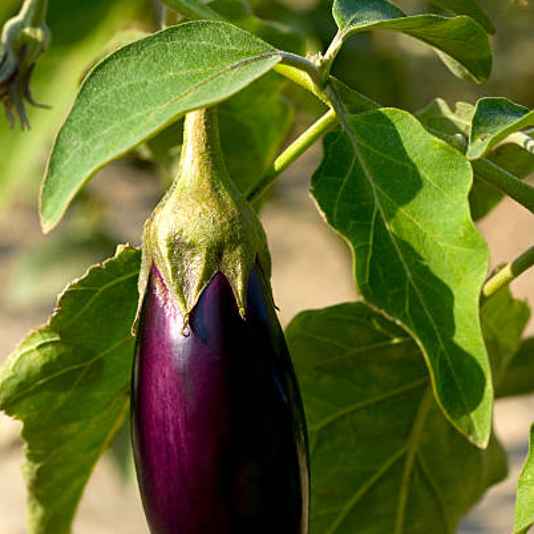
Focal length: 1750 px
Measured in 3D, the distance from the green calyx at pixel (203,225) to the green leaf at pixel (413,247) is three inches.
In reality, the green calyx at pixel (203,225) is two inches wide.
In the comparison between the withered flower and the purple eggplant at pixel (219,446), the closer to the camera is the purple eggplant.
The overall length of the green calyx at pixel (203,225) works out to three inches.
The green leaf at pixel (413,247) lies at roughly twenty-six inches from the camera.
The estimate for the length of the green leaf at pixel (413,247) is five inches.
